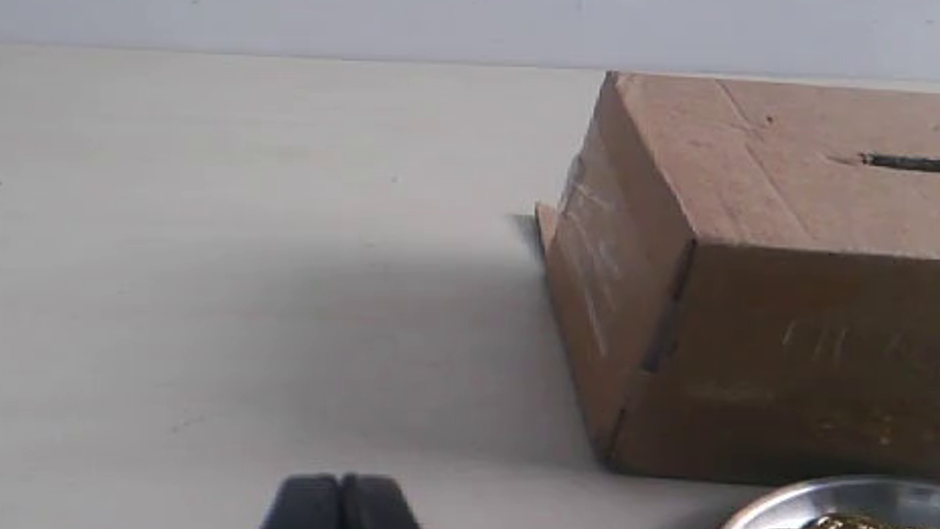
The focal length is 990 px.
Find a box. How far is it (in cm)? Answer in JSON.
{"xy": [768, 252], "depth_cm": 31.2}
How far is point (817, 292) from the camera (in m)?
0.320
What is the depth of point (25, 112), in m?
0.569
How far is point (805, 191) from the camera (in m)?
0.342
